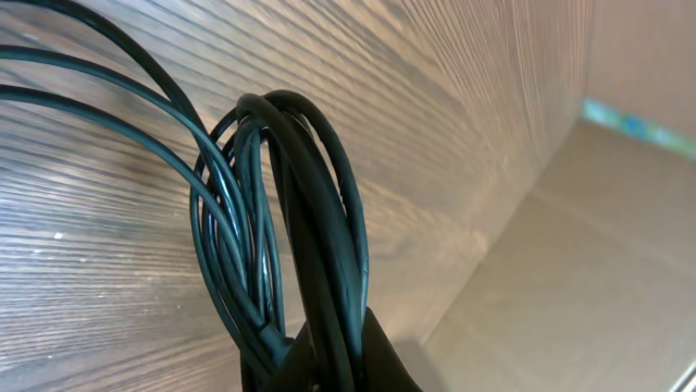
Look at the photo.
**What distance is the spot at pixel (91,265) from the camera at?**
about 18.2 centimeters

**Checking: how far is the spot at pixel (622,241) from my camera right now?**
about 77.1 centimeters

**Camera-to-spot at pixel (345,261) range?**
about 6.7 centimeters

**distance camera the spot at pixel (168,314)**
about 23.7 centimeters

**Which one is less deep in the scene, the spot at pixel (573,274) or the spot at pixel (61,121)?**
the spot at pixel (61,121)

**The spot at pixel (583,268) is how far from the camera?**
about 79.7 centimeters

